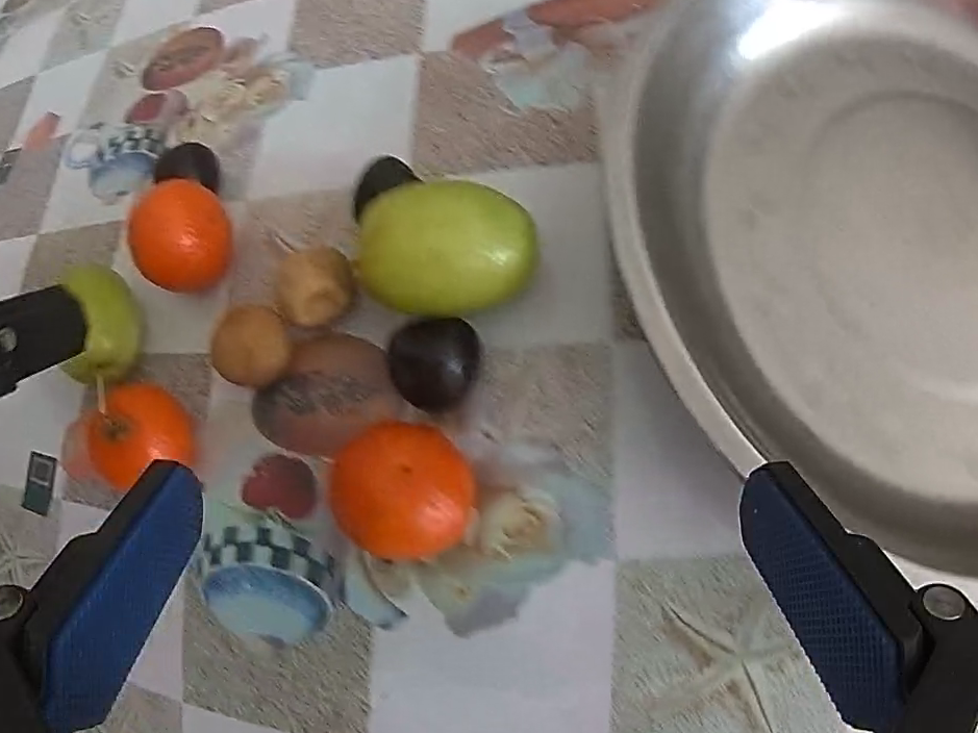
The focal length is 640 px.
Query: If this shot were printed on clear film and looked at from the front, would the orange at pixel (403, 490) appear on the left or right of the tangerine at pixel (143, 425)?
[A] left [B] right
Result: [B]
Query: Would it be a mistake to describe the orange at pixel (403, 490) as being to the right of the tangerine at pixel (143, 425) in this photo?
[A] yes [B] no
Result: [B]
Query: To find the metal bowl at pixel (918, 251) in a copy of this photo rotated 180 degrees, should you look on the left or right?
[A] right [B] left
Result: [B]
